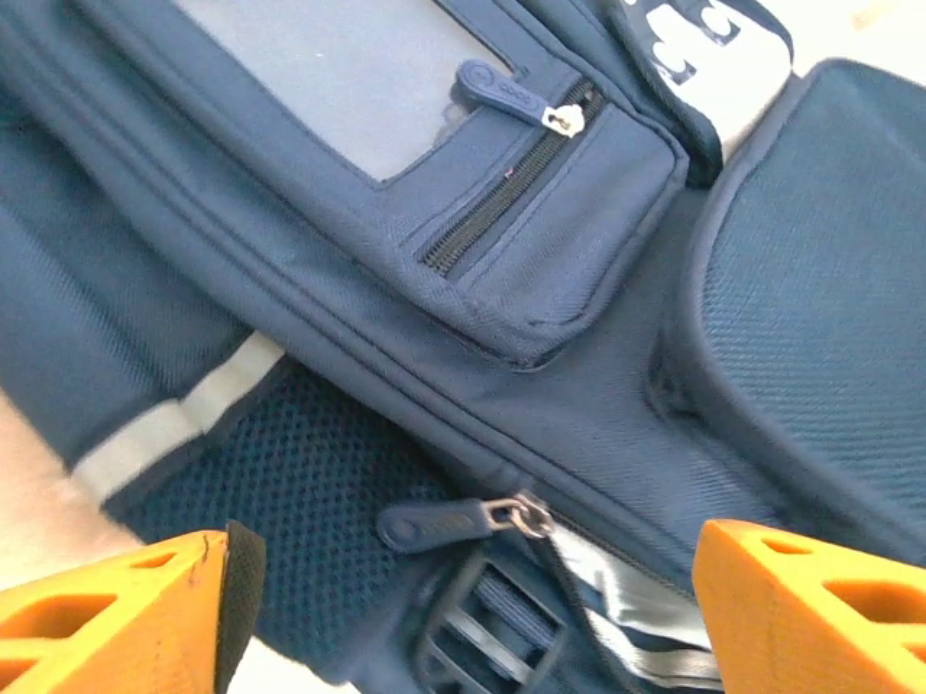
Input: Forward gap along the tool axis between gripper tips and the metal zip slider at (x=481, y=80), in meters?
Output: 0.119
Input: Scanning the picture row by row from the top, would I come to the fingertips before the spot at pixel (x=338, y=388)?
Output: no
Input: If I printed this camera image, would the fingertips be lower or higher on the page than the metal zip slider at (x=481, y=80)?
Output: lower
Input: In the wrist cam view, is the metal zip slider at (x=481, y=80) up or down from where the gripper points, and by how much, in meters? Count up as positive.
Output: +0.069
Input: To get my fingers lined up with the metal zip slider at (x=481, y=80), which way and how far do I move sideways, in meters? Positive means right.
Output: +0.003
